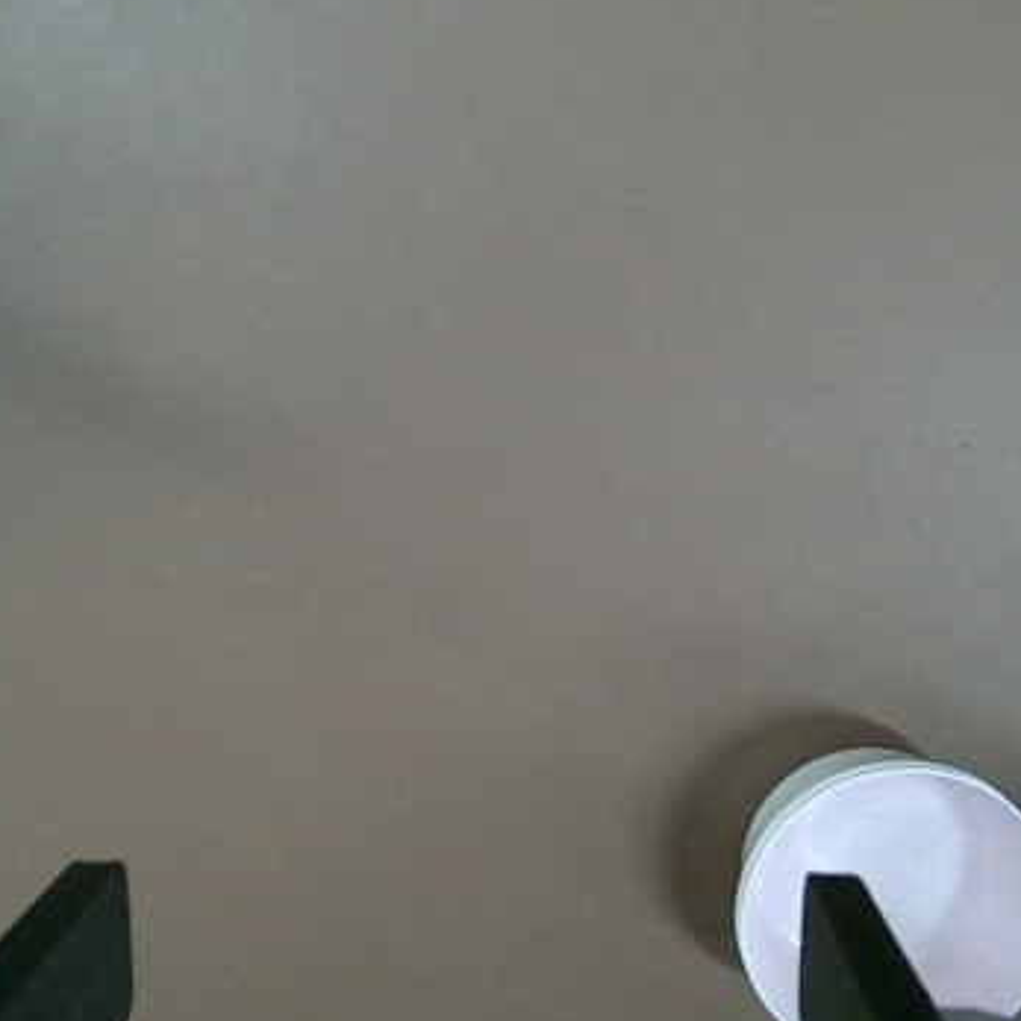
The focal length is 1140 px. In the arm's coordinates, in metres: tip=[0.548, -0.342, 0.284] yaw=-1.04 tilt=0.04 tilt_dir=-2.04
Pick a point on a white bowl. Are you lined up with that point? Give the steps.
White bowl: pixel (790, 810)
Spot straight below the gripper: (497, 581)
Gap right in the picture ≈ 0.104 m
Gap up in the picture ≈ -0.078 m
Picture right, in the arm's axes = (cos(yaw), sin(yaw)) = (cos(-1.04), sin(-1.04)) = (0.506, -0.862)
Picture up, in the arm's axes = (-sin(yaw), cos(yaw)) = (0.862, 0.506)
Move = gap right × picture right + gap up × picture up = 0.104 × (0.506, -0.862) + (-0.078) × (0.862, 0.506) = (-0.015, -0.129) m
Goal = tip + move = (0.548, -0.342) + (-0.015, -0.129) = (0.533, -0.471) m
Length of the move = √((-0.015)² + (-0.129)²) = 0.130 m
Lined up (within 0.02 m)? 0.130 ≥ 0.02, so no
